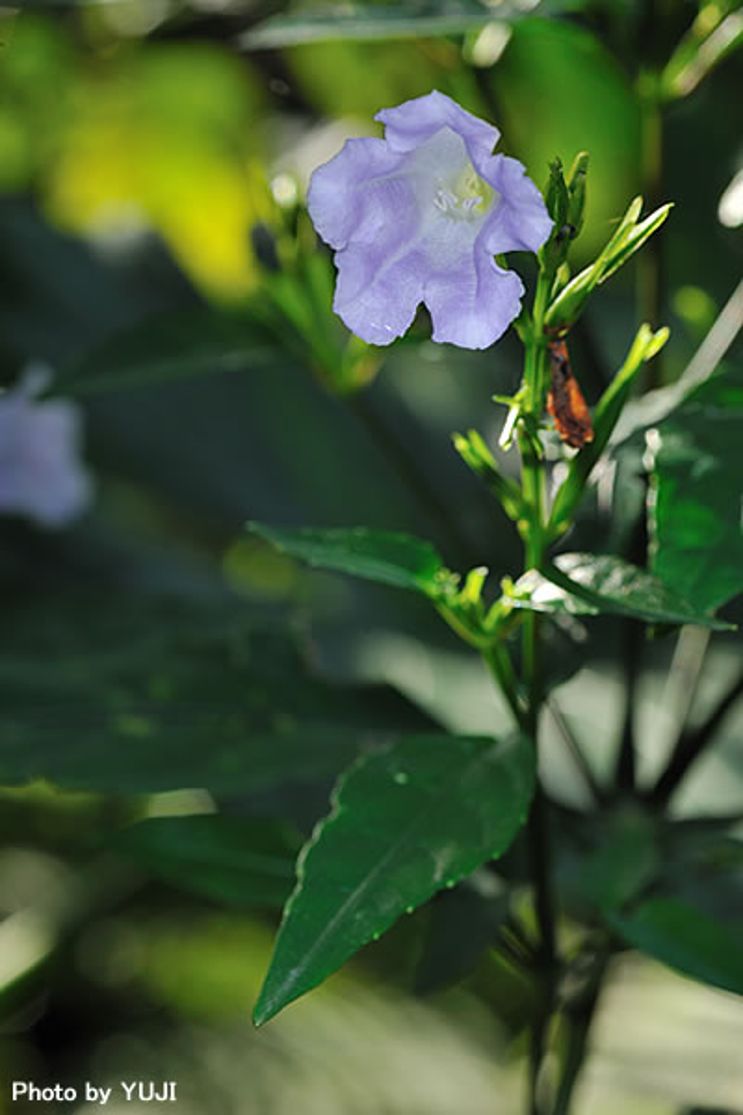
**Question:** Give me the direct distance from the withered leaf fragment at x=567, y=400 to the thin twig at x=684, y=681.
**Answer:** Straight line: 12.8 centimeters.

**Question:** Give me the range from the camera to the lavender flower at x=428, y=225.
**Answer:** 23.9 centimeters or so.

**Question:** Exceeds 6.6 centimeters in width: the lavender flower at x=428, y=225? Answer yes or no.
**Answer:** no

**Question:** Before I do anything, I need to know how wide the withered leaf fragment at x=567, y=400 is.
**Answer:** I'd put it at 0.5 centimeters.

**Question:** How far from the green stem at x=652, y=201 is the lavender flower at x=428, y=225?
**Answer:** Approximately 10.1 centimeters.

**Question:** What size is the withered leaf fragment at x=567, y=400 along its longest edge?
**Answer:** Approximately 1.5 centimeters.

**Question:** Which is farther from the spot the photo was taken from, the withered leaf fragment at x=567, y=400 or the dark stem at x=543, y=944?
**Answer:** It would be the dark stem.

